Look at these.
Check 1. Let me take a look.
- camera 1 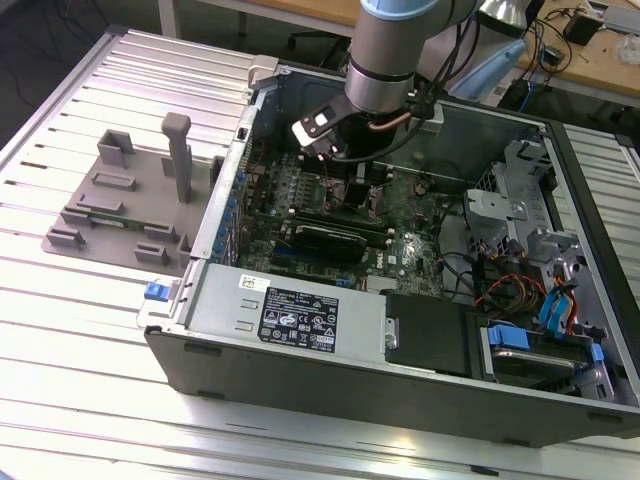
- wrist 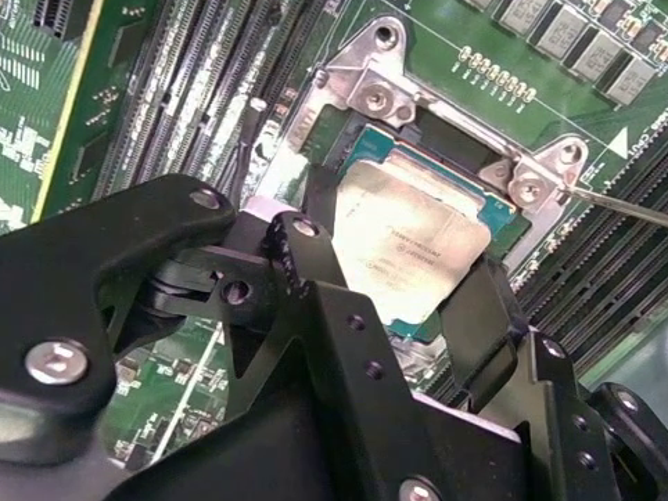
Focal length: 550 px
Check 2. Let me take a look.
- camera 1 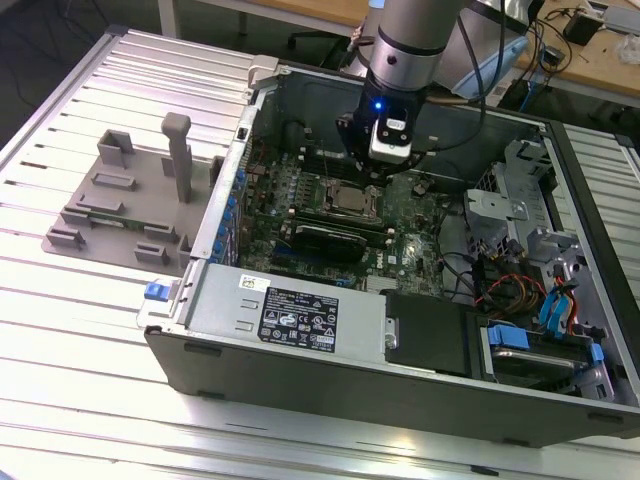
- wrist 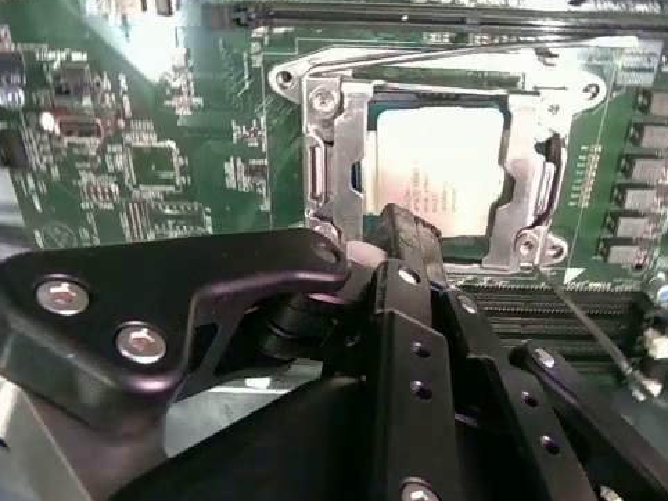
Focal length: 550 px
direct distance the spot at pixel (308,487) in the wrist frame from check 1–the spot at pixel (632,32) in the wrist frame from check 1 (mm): 123
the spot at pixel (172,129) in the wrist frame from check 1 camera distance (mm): 146
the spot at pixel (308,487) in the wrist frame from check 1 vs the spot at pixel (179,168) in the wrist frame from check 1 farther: spot at pixel (179,168) in the wrist frame from check 1
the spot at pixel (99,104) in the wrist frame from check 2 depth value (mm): 180
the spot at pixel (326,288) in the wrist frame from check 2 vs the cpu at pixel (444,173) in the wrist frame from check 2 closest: spot at pixel (326,288) in the wrist frame from check 2
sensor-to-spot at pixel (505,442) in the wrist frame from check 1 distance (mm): 90
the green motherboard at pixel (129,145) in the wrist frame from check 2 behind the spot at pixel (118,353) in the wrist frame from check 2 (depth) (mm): 117
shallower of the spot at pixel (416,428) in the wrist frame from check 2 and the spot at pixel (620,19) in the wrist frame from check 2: spot at pixel (416,428) in the wrist frame from check 2
